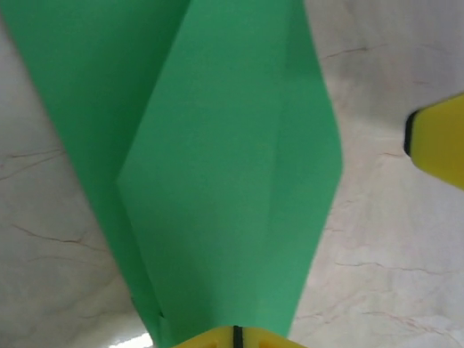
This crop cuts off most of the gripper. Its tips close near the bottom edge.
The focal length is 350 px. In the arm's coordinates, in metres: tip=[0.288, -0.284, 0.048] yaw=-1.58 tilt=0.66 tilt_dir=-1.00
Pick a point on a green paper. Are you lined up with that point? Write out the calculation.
Green paper: at (189, 107)
Going straight down, the gripper lands at: (196, 315)
Gap right in the image ≈ -0.002 m
Gap up in the image ≈ 0.066 m
Image right, in the arm's axes = (cos(yaw), sin(yaw)) = (cos(-1.58), sin(-1.58)) = (-0.009, -1.000)
Image up, in the arm's axes = (-sin(yaw), cos(yaw)) = (1.000, -0.009)
Move = gap right × image right + gap up × image up = -0.002 × (-0.009, -1.000) + 0.066 × (1.000, -0.009) = (0.066, 0.001) m
Goal = tip + move = (0.288, -0.284) + (0.066, 0.001) = (0.354, -0.283) m
Distance to move = √(0.066² + 0.001²) = 0.066 m
Lined up (within 0.02 m)? 0.066 ≥ 0.02, so no
